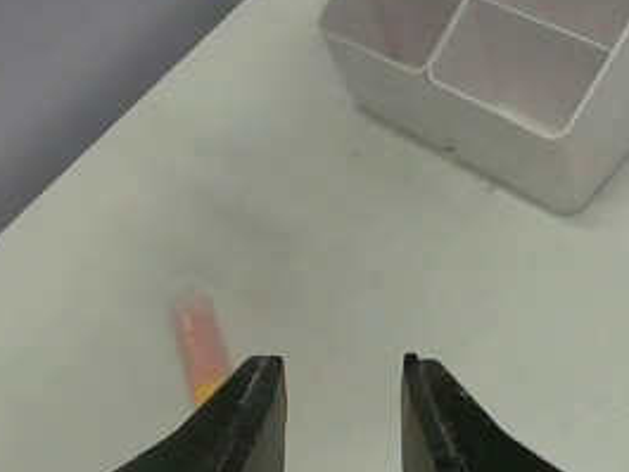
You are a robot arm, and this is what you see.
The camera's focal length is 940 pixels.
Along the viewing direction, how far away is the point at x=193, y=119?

Roughly 67.7 cm.

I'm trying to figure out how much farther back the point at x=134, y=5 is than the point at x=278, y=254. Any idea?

Roughly 13.6 cm.

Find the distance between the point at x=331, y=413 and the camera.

Roughly 49.9 cm.

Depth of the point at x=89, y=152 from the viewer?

Roughly 69.5 cm.

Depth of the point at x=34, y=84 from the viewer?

Roughly 68.1 cm.

